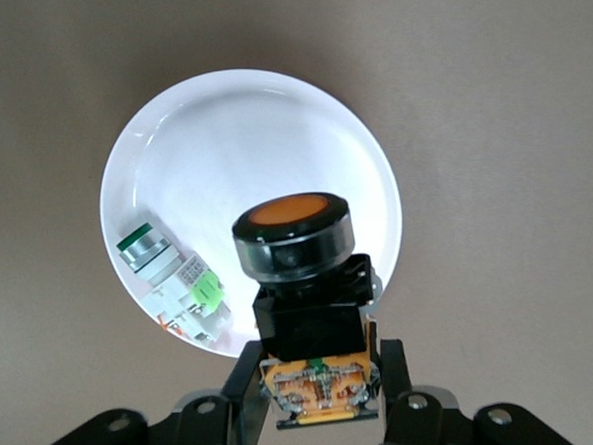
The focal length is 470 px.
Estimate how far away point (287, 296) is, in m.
0.136
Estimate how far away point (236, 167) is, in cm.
29.5
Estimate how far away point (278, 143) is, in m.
0.291
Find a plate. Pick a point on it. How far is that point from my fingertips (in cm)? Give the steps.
Where the fingertips would meet: at (322, 364), depth ≈ 16.4 cm
Plate: at (228, 140), depth ≈ 29.1 cm
Ahead = object depth - fingertip depth = 29.1 - 16.4 = 12.7 cm
Right of the fingertips ≈ -6.7 cm
Down from the fingertips ≈ -9.3 cm
Straight-line distance = sqrt(ahead^2 + right^2 + down^2) = sqrt(12.7^2 + (-6.7)^2 + (-9.3)^2) = 17.1 cm
